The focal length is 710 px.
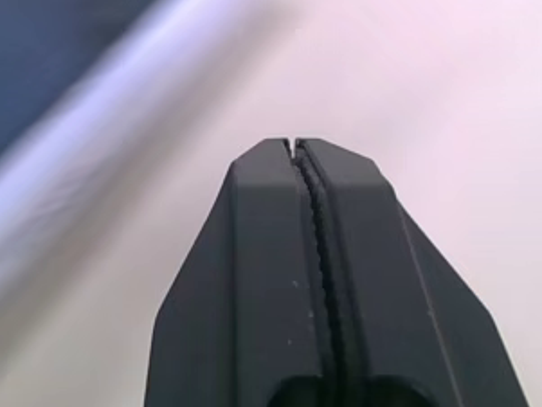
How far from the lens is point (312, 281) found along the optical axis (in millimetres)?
69

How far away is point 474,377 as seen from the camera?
64 mm

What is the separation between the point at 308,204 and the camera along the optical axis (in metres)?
0.078

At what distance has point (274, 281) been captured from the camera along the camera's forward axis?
0.219 ft

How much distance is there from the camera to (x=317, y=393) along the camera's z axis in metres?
0.062

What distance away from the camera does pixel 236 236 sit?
0.071m

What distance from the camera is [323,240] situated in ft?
0.240

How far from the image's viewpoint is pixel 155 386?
0.206 feet

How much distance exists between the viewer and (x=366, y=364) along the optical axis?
0.204 feet
